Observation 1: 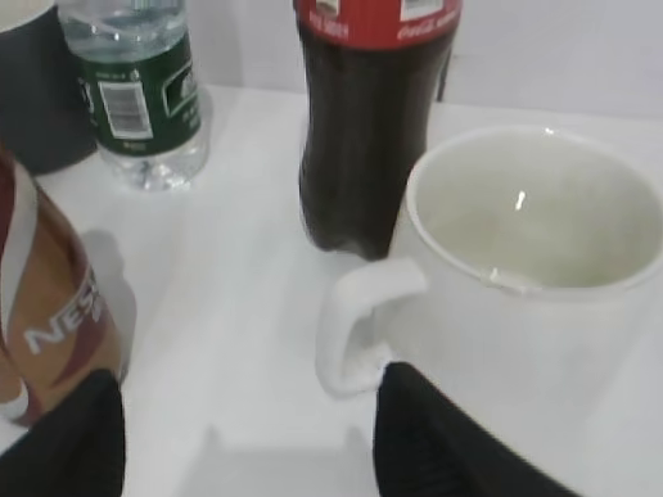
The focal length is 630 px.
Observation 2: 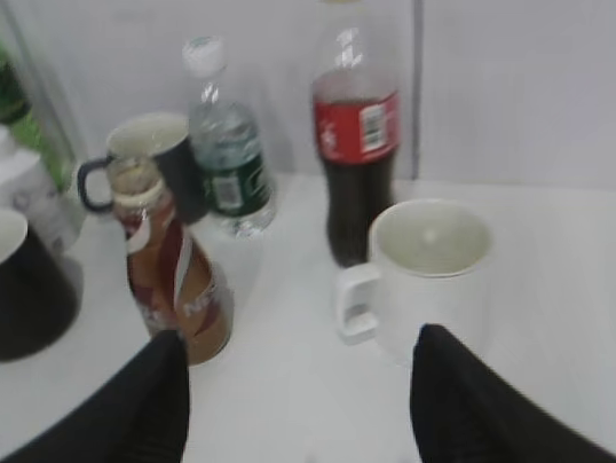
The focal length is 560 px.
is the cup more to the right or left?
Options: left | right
right
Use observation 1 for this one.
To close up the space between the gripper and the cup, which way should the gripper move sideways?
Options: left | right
right
